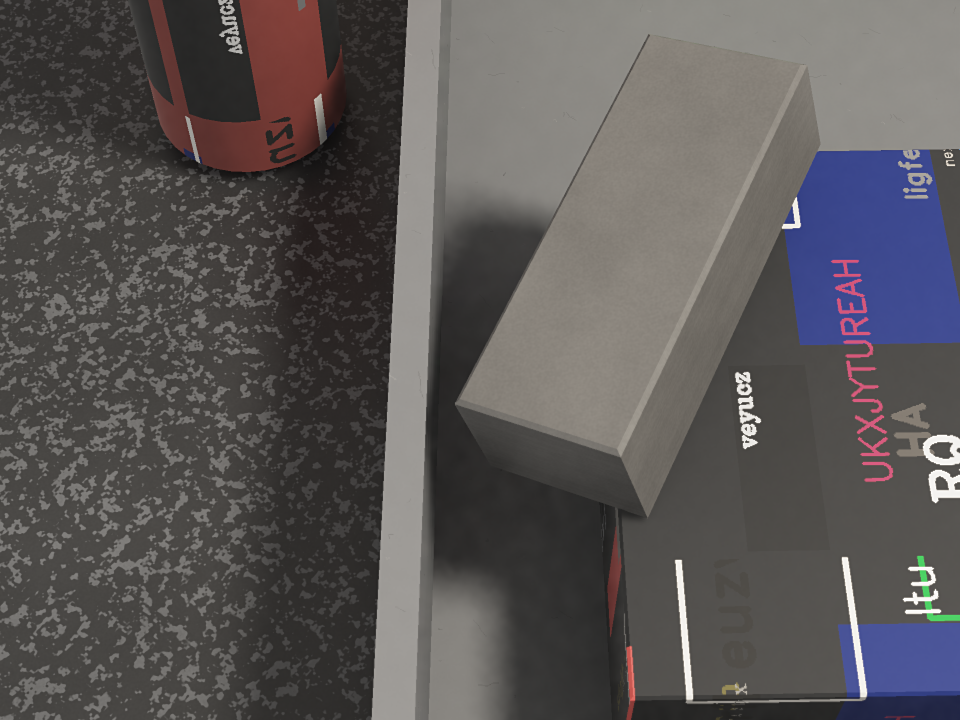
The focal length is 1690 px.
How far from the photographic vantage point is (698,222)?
1.402ft

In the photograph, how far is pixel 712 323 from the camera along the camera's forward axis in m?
0.433

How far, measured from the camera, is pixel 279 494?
505mm

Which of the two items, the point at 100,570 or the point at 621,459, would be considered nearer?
the point at 621,459

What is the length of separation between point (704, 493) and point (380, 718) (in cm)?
10.4

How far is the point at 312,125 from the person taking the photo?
557mm

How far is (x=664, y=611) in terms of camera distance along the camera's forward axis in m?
0.418

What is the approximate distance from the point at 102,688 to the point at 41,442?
0.084 meters

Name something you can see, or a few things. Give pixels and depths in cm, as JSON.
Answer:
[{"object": "block", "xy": [644, 273], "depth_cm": 42.4}]

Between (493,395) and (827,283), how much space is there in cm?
11.0

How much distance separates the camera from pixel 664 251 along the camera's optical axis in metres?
0.426

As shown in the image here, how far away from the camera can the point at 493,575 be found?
487mm

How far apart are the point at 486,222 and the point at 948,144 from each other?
0.522 ft

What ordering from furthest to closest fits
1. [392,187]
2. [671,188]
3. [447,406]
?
1. [392,187]
2. [447,406]
3. [671,188]

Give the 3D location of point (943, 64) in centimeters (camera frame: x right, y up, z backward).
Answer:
(16.2, 10.3, -58.8)

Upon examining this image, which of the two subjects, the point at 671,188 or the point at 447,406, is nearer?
the point at 671,188

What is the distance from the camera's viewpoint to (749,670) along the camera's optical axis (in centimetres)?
40.9

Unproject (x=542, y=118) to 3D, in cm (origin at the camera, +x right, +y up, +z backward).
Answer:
(2.1, 8.3, -57.7)
